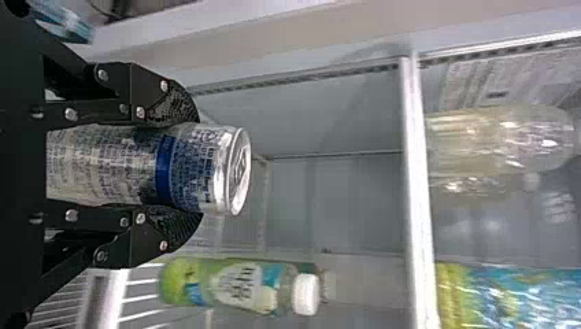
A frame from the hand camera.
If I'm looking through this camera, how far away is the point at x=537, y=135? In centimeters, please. about 23.7 cm
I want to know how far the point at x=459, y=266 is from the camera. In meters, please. about 0.257 m
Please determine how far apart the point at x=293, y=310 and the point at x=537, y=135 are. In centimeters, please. about 26.7 cm
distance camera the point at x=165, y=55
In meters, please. about 0.312 m
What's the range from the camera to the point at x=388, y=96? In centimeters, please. about 36.4 cm
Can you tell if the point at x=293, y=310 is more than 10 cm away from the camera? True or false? true
